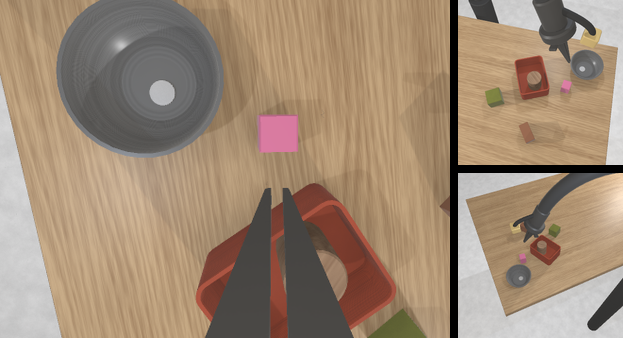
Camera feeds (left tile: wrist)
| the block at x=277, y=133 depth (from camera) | 21 centimetres |
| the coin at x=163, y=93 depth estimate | 24 centimetres |
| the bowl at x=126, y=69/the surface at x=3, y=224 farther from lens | the surface at x=3, y=224 |
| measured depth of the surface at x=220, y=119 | 25 centimetres |
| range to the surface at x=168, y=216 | 27 centimetres |
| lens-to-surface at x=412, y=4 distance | 22 centimetres |
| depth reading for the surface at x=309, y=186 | 24 centimetres |
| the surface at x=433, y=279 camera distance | 26 centimetres |
